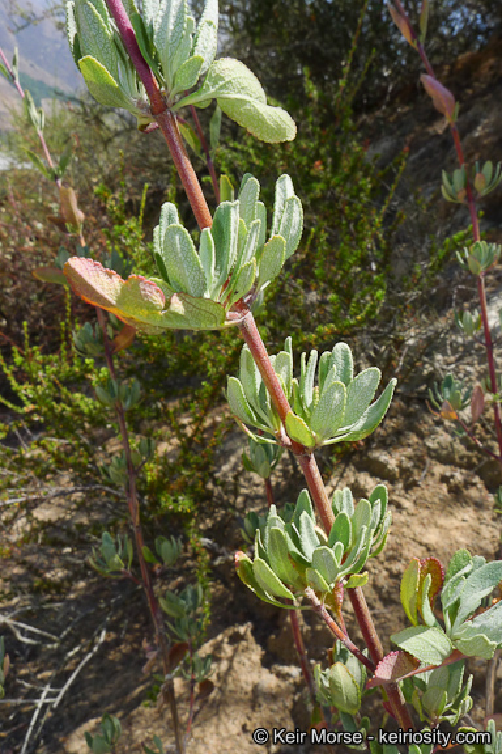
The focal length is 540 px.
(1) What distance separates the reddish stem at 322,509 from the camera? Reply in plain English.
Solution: It's roughly 186 mm from the lens.
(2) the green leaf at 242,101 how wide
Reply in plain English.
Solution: 14 mm, roughly.
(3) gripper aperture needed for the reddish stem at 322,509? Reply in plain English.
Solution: The reddish stem at 322,509: about 4 mm.
